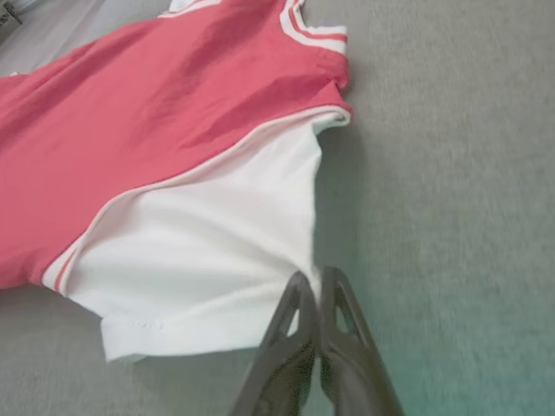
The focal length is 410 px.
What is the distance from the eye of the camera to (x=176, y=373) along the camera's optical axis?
163mm

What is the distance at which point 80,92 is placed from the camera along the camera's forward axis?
0.35 metres

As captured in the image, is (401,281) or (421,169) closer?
(401,281)

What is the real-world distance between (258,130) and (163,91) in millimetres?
113

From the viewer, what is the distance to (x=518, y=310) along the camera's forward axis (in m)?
0.12

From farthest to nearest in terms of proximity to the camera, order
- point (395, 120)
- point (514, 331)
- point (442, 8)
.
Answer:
1. point (442, 8)
2. point (395, 120)
3. point (514, 331)

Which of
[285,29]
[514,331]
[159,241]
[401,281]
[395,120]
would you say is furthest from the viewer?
[285,29]

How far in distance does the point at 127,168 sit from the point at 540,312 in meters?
0.21

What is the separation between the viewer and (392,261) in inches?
5.89

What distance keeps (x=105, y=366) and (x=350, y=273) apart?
0.374 ft

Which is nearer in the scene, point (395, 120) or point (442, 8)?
point (395, 120)

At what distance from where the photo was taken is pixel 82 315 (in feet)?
0.66

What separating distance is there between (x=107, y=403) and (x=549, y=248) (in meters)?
0.18

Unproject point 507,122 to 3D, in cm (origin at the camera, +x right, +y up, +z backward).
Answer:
(9.3, 3.5, -16.4)

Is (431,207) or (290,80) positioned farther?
(290,80)

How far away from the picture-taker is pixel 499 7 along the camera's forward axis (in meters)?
0.21

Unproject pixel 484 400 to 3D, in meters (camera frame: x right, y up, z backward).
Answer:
(0.062, -0.057, -0.114)

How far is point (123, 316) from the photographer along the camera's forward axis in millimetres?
162

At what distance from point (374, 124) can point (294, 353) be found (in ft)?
0.46

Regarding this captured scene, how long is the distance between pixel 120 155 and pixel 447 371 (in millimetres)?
208

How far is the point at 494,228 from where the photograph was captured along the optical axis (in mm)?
141

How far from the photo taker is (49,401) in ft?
0.60

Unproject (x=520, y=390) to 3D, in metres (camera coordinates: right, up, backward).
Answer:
(0.071, -0.054, -0.111)
